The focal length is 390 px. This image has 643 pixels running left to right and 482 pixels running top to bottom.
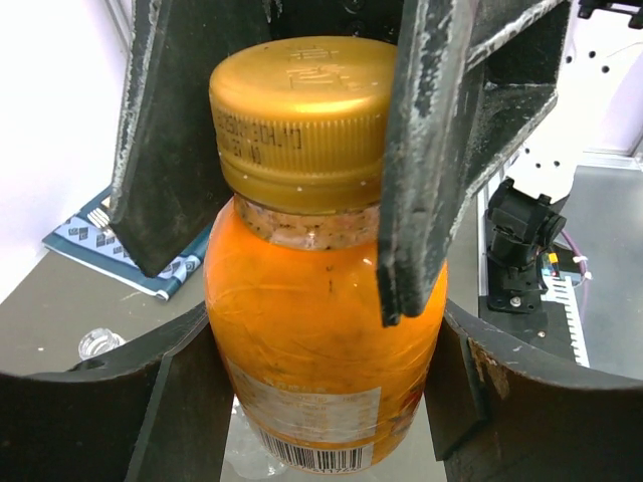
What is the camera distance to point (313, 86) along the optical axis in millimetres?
60

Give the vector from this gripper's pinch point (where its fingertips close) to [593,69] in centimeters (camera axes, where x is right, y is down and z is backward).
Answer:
(26.0, -18.7, -23.0)

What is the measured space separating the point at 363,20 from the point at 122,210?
8.1 centimetres

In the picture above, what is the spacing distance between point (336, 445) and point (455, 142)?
8.5 cm

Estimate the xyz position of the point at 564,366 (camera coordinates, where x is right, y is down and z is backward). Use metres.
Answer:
(0.046, 0.024, -0.075)

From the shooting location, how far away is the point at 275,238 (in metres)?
0.07

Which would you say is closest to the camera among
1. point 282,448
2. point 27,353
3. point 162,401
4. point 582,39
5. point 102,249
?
point 162,401

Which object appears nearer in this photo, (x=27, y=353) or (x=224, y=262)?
(x=224, y=262)

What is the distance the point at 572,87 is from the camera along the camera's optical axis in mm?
398

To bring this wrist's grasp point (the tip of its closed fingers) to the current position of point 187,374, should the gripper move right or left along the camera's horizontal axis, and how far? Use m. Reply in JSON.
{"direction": "left", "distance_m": 0.032}

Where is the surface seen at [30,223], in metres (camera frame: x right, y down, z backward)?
(-0.508, -0.031, -0.666)

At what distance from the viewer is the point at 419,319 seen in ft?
0.28

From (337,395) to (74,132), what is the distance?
833 millimetres

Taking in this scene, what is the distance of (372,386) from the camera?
0.09m

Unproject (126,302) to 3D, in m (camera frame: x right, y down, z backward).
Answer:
(-0.301, 0.092, -0.586)

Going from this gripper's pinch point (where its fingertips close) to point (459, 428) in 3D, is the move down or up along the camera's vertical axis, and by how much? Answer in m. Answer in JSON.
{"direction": "down", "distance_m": 0.026}

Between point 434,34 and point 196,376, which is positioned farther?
point 196,376

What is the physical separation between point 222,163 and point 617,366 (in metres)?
0.58

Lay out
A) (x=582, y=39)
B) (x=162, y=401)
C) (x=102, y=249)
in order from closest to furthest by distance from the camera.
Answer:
(x=162, y=401), (x=582, y=39), (x=102, y=249)

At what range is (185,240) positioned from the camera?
0.07 m

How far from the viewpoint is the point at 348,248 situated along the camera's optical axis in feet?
0.25

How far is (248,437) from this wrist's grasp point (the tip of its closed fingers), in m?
0.37

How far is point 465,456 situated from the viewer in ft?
0.30

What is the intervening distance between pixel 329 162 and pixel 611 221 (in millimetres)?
736

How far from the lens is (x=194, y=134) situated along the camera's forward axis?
0.07 meters

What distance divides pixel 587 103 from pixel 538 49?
0.39 metres
